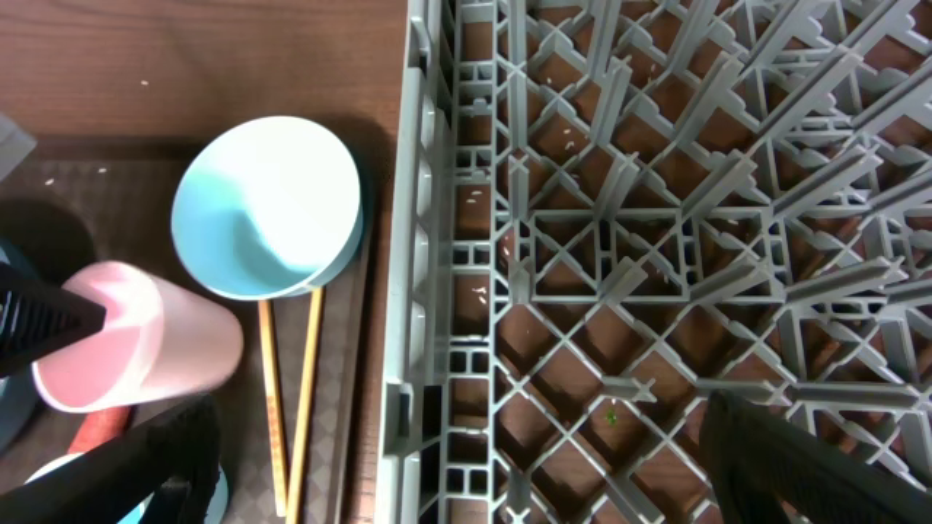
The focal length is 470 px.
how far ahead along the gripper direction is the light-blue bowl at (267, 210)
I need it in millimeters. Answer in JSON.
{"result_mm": 242}
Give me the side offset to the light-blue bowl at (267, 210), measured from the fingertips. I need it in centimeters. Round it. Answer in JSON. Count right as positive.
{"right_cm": -14}
